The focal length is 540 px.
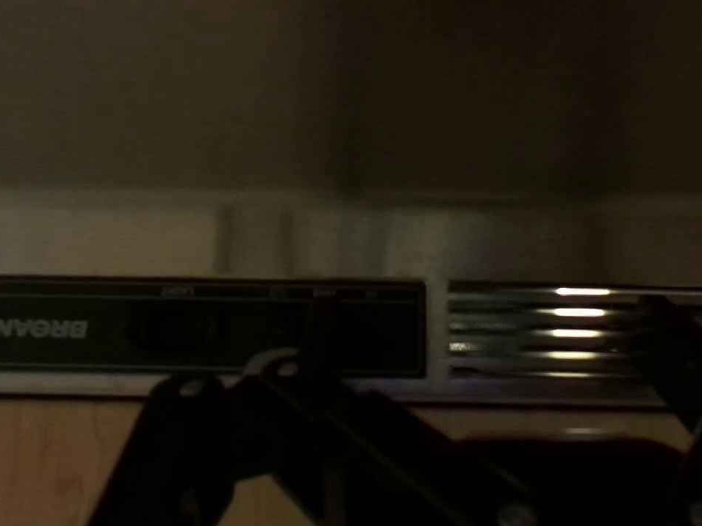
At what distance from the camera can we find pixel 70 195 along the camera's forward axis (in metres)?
0.19

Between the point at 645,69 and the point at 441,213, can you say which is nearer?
the point at 645,69

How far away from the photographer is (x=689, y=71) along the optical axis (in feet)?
0.44

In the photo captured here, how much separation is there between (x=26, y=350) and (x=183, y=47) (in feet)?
0.35

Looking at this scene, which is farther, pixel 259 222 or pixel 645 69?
pixel 259 222

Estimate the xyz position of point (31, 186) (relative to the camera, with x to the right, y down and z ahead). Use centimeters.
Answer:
(-10.5, -2.5, 18.6)

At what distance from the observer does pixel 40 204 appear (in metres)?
0.19

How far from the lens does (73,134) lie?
168 millimetres

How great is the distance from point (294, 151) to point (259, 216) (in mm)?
27

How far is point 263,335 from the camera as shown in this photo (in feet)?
0.56

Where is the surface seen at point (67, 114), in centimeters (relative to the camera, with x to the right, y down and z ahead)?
(-8.1, -4.3, 16.2)

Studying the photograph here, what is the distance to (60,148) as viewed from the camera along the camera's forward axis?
172 millimetres

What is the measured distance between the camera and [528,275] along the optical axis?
0.550 feet

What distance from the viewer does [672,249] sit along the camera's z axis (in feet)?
0.54

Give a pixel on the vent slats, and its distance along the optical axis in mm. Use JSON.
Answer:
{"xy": [579, 311], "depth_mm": 163}

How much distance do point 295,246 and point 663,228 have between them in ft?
0.39

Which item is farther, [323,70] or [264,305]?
[264,305]

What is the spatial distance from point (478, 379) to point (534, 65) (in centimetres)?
9.1
